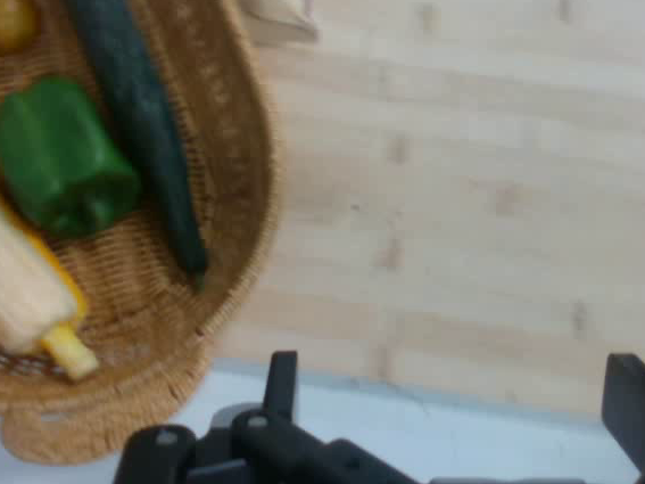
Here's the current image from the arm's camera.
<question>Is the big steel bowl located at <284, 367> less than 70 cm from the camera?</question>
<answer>not in frame</answer>
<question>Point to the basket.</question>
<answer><247, 167></answer>
